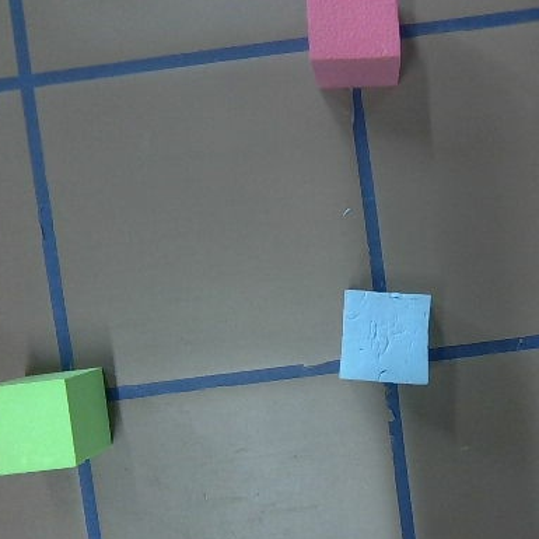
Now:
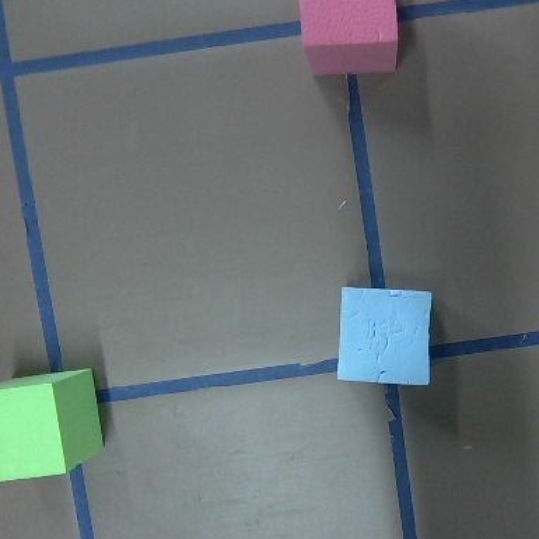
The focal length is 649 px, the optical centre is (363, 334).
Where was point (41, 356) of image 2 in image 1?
[53, 355]
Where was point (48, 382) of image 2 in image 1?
[60, 379]
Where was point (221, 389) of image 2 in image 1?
[227, 389]
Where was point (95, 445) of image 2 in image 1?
[104, 441]
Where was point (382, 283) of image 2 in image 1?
[384, 286]
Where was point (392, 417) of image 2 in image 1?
[392, 418]
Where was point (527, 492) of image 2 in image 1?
[523, 492]
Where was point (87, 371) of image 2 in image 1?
[97, 370]
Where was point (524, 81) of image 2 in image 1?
[521, 96]
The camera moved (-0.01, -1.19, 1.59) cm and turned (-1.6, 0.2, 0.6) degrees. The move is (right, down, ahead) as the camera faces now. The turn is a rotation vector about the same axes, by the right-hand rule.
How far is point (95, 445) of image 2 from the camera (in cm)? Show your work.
In image 1: (104, 441)
Lens distortion: small
Corrected for the turn = (104, 441) rotated by (1.6, -0.2, -0.6) degrees = (104, 425)
Disparity in y = 425 - 445 = -20 px
Pixels from centre = 425 - 334 = 91 px
Depth = (focal length × move down - pixels from centre × move ahead) / disparity = (649 × (-1.19) - 91 × 1.59) / (-20) = (-772.31 - 144.69) / (-20) = -917 / (-20) = 45.9 cm
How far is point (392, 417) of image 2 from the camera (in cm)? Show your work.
In image 1: (392, 418)
Lens distortion: small
Corrected for the turn = (392, 418) rotated by (1.6, -0.2, -0.6) degrees = (390, 399)
Disparity in y = 399 - 417 = -18 px
Pixels from centre = 399 - 334 = 65 px
Depth = (focal length × move down - pixels from centre × move ahead) / disparity = (649 × (-1.19) - 65 × 1.59) / (-18) = (-772.31 - 103.35) / (-18) = -875.66 / (-18) = 48.6 cm
